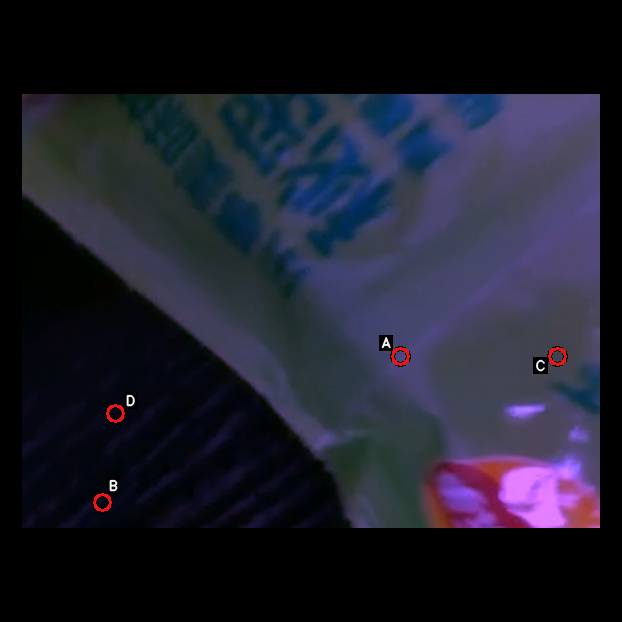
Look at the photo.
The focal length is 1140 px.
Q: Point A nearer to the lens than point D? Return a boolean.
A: True
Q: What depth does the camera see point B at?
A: Maybe 204 mm.
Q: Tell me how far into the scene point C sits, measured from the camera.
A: I'd estimate 159 mm.
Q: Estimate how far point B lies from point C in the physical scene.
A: I get 89 mm.
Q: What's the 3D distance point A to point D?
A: About 67 mm apart.
